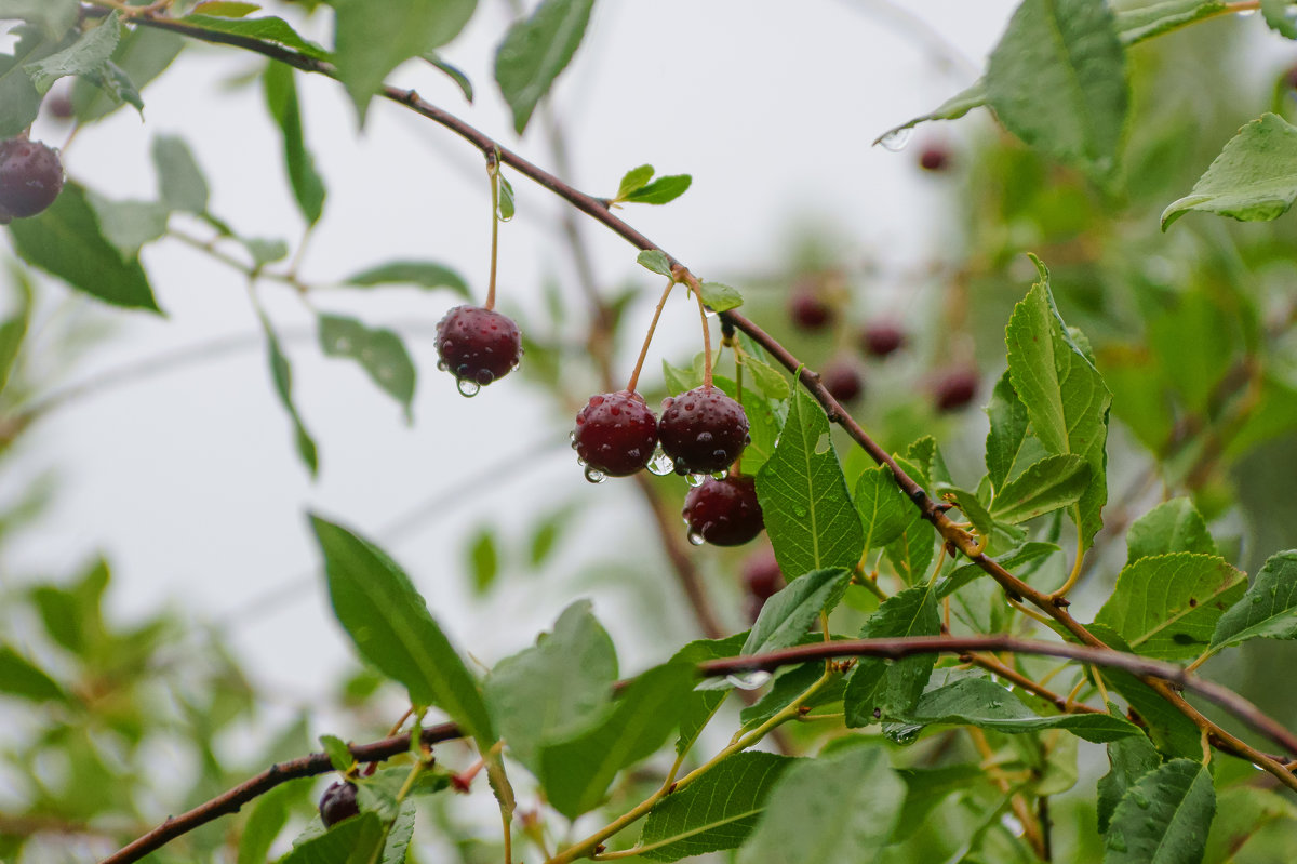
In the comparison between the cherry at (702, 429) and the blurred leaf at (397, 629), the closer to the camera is the blurred leaf.
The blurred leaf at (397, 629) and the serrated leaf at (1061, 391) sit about 12.3 centimeters from each other.
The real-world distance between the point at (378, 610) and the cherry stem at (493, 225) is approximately 9.6 centimeters.
